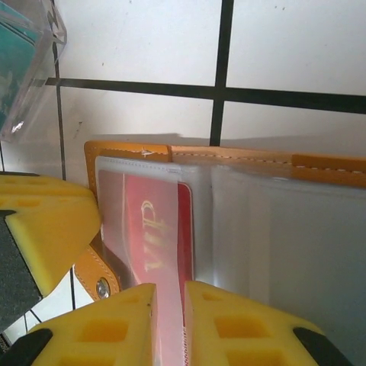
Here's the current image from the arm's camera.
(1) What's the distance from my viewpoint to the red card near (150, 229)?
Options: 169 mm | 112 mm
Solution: 112 mm
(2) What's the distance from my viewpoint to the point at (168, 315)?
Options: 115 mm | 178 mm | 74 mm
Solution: 115 mm
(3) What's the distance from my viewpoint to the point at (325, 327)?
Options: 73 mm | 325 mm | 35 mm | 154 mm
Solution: 73 mm
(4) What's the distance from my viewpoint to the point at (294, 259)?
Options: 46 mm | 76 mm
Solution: 76 mm
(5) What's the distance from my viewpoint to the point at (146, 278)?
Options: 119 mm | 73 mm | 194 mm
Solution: 119 mm
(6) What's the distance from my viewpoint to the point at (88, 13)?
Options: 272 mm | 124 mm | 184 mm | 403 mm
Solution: 124 mm
